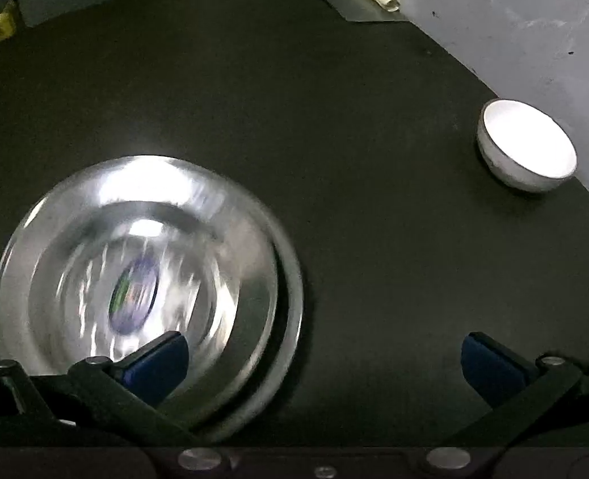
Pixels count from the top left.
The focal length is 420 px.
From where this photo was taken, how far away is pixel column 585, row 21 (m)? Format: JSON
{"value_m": 0.252}
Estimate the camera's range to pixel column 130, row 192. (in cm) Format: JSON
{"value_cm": 23.6}
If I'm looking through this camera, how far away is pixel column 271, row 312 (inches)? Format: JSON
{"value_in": 8.1}
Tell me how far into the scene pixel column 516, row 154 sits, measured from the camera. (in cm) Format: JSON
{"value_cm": 29.5}
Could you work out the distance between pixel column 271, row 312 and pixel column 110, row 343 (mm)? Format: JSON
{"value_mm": 90}
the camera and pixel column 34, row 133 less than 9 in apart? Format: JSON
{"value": false}
